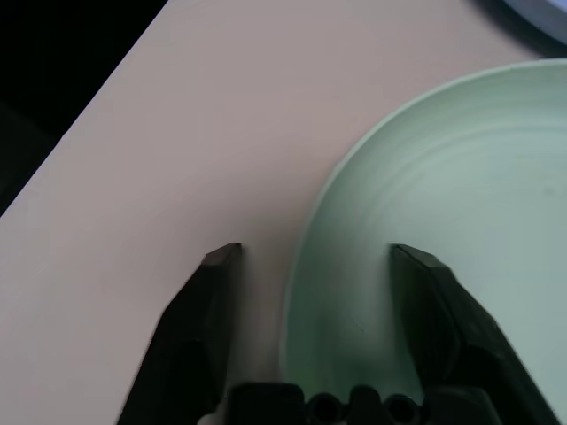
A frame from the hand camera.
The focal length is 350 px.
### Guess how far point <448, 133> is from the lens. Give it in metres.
0.144

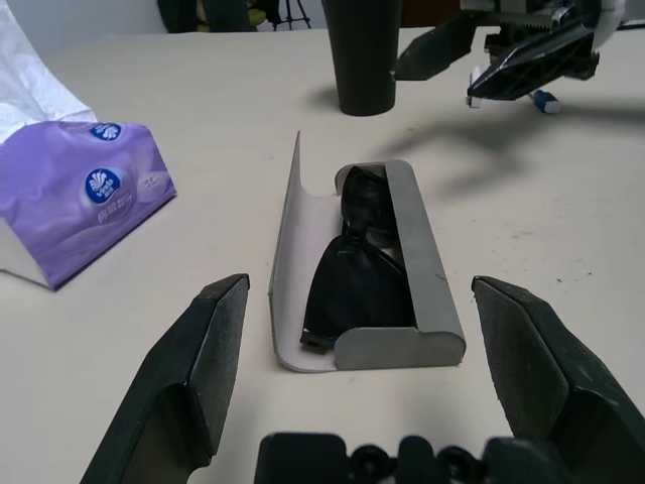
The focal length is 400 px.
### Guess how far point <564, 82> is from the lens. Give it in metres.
0.418

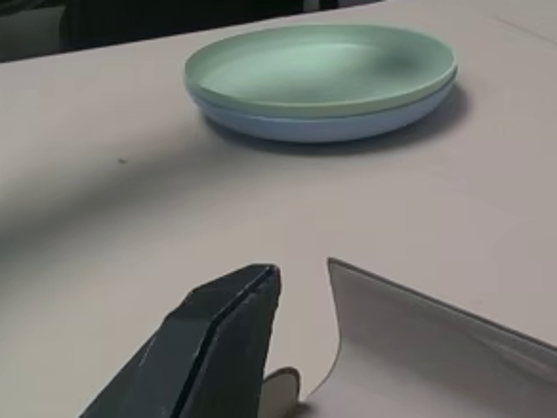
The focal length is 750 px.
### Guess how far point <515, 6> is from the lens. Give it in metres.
0.745

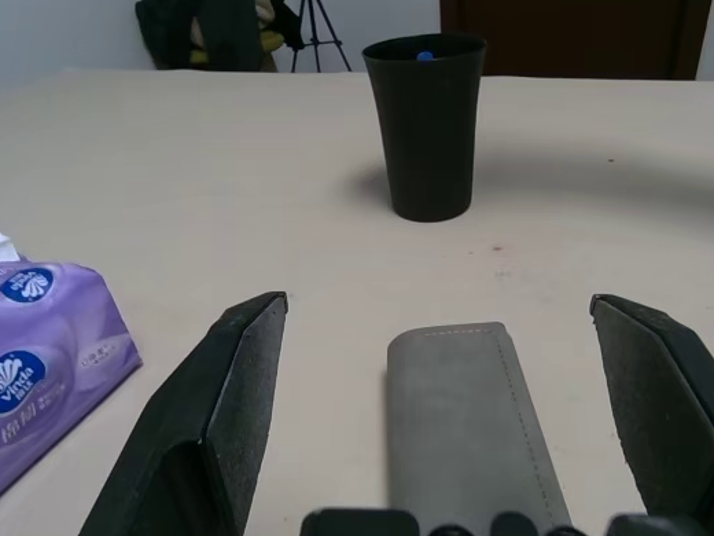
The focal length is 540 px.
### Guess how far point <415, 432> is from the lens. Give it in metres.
0.202

